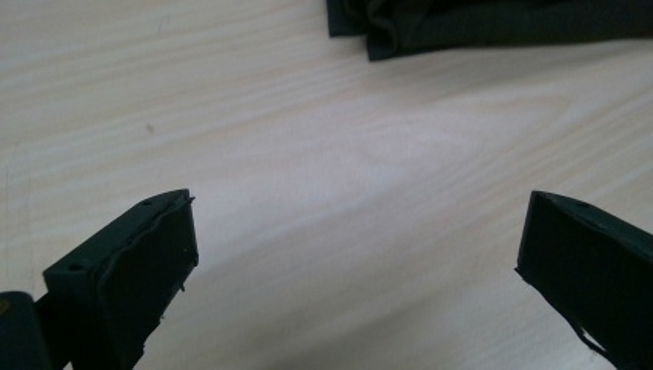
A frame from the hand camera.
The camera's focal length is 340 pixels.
pixel column 242, row 198 observed depth - 15.1 cm
pixel column 301, row 322 or pixel column 45, row 113 in front - Pixel column 301, row 322
pixel column 304, row 324 camera distance - 12.6 cm
pixel column 25, row 25 camera range - 20.3 cm
pixel column 304, row 324–pixel column 242, row 198 distance - 6.0 cm
range pixel column 262, row 68 to pixel column 25, row 25 - 15.1 cm
